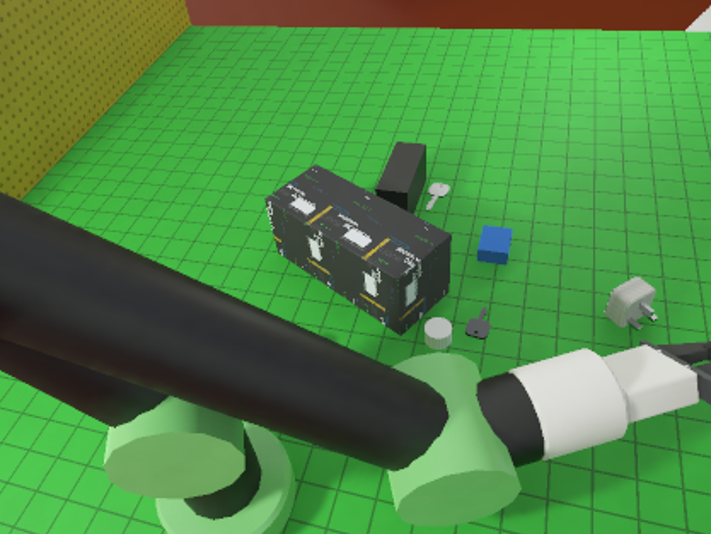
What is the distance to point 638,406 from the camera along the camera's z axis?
0.466 metres

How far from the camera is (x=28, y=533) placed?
1.778ft

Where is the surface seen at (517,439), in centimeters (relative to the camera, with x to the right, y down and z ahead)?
(12.2, 13.0, 45.2)

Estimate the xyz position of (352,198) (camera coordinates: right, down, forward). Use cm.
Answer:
(-0.4, -8.0, 69.8)

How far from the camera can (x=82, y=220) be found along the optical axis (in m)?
0.868

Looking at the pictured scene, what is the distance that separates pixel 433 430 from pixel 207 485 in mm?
170

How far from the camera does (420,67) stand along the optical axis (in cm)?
109.0

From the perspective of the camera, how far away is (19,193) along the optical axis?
3.005 feet

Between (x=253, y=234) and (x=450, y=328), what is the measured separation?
31.5cm

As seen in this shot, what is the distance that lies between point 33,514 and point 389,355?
388 millimetres

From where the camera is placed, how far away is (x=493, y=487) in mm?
439

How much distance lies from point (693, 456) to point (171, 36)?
1200 millimetres

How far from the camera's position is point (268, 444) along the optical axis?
54.9 cm

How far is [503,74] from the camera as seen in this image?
1.045 meters

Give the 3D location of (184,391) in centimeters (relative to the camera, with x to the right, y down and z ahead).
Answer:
(-10.2, 7.4, 34.8)

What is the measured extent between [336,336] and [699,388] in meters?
0.352

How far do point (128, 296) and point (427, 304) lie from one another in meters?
0.415

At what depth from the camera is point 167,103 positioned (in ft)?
3.576
